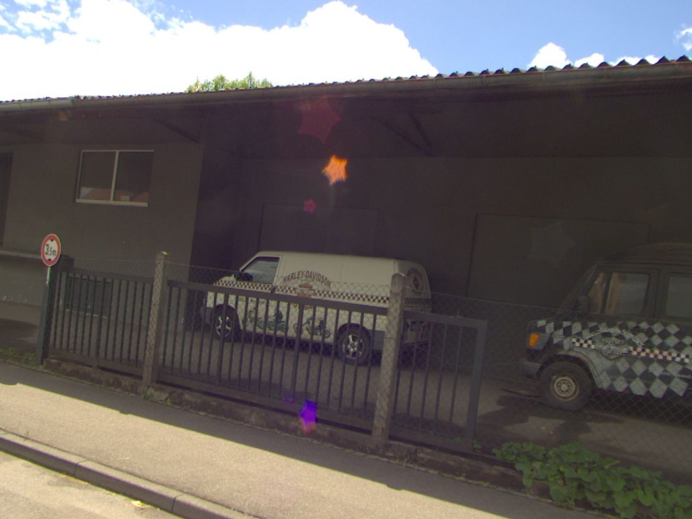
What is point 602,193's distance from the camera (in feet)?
37.9

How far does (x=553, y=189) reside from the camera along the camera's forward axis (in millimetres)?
11949

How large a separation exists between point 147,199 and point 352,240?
4.96 m

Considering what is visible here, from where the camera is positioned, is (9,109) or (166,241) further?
(166,241)

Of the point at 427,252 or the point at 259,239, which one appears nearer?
the point at 427,252

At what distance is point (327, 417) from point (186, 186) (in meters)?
8.72

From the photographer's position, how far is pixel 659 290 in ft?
28.6

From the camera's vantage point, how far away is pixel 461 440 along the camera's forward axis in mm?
6462

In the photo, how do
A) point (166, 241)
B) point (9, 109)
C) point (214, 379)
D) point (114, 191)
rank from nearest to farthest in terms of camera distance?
point (214, 379), point (9, 109), point (166, 241), point (114, 191)

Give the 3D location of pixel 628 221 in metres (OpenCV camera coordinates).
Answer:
(4.84, -0.61, 11.35)

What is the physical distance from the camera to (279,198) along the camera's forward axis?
14.5 metres

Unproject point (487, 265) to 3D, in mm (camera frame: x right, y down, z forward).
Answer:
(2692, 121, 12340)

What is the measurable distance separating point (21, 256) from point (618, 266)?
13.5 meters

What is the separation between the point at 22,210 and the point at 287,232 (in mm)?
7642

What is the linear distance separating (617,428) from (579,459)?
312cm

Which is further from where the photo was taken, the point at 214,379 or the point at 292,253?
the point at 292,253

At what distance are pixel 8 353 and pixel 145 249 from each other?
5.50 metres

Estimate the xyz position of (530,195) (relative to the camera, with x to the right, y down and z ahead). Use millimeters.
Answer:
(3390, -1114, 12105)

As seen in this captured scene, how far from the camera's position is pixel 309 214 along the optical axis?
14174 millimetres

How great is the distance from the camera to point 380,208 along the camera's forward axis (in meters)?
13.4

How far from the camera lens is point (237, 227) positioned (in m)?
15.0

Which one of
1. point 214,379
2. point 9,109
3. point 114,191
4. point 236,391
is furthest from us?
point 114,191

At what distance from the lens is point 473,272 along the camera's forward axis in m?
12.4
